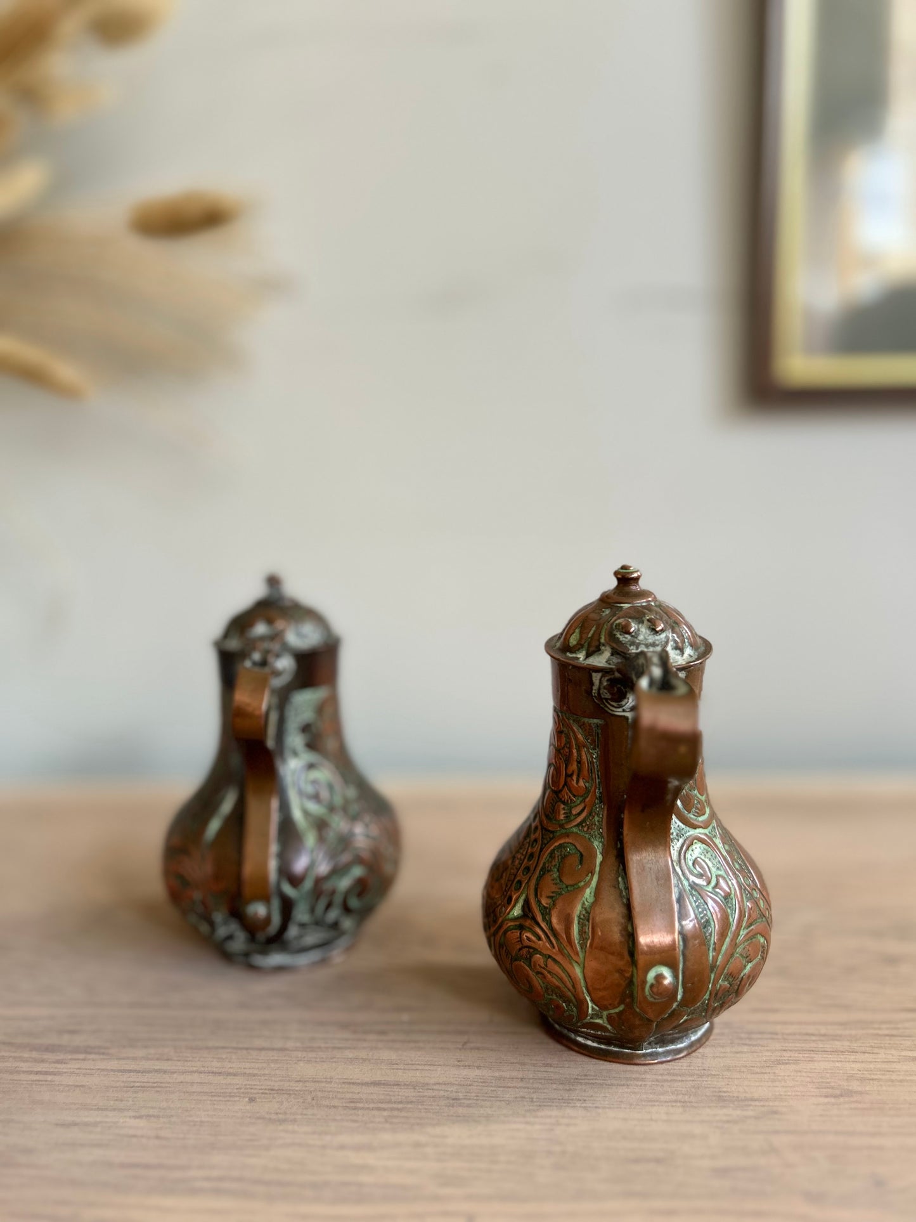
**Depth estimate for the domed lid seen at (627, 628), please. (Unit: centimeters) Number only.**
34.3

**Compute the depth of the curved copper handle seen at (652, 829) in camera coordinates. (Unit: centimeters) Number only.**
34.0

**Find the depth of the ornate copper pitcher seen at (627, 847). (Unit: centimeters) Number only.**
34.1

**Need depth of the spot at pixel (651, 804) from the camera. (Unit: centimeters) Number only.**
33.4

